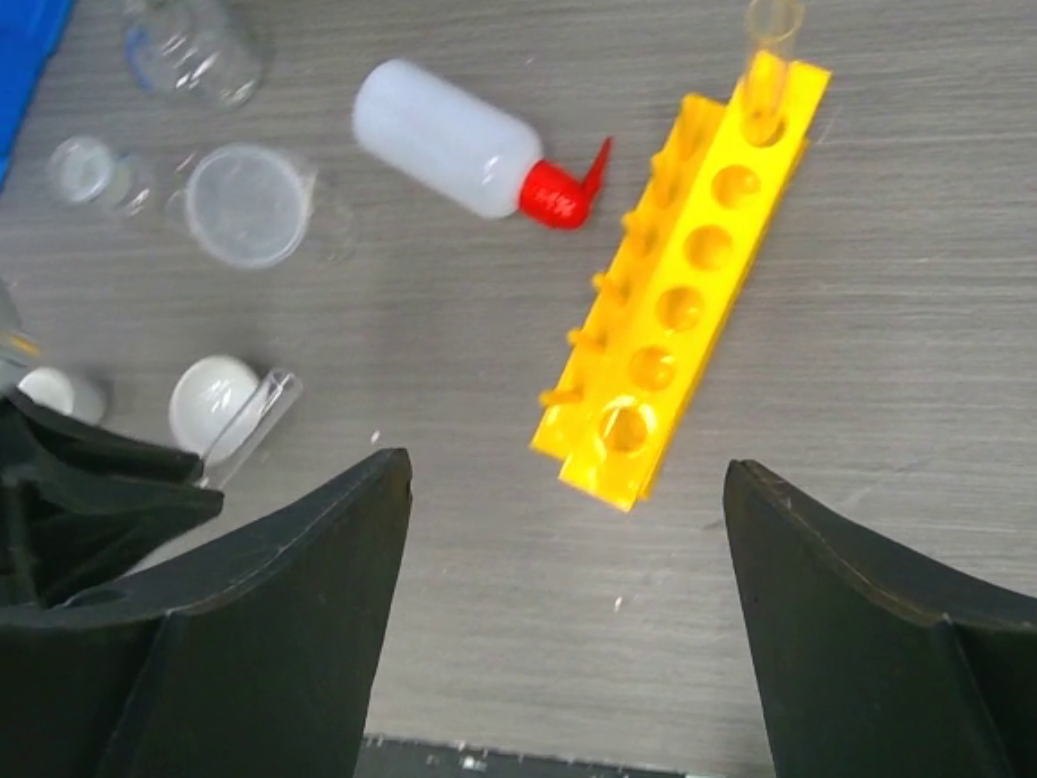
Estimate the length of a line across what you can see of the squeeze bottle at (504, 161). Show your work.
Actual size ≈ 15.0 cm
Edges: (354, 103), (593, 196)
Size in pixels = √((593 − 354)² + (196 − 103)²) = 256 px
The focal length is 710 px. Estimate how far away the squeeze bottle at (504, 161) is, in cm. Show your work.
Depth = focal length × actual size / size in pixels = 710 × 15.0 / 256 = 41.6 cm
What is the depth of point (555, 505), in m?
0.434
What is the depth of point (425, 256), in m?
0.456
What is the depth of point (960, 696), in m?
0.058
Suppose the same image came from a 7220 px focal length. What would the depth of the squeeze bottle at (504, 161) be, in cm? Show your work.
Depth = focal length × actual size / size in pixels = 7220 × 15.0 / 256 = 423.0 cm
